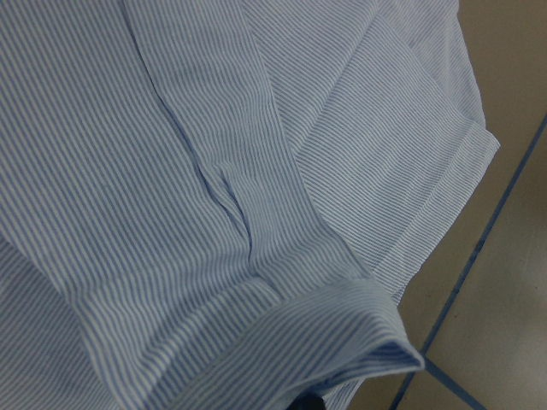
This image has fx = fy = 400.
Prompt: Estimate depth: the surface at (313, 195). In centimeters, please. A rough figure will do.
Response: 27cm.

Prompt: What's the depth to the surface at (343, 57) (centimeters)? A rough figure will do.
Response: 27cm.

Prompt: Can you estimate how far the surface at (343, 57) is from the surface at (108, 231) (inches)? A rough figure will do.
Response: 7in.

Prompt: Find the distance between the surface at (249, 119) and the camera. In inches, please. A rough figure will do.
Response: 9in.

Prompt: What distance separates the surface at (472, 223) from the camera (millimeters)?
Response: 394mm.

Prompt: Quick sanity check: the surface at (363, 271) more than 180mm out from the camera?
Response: Yes.

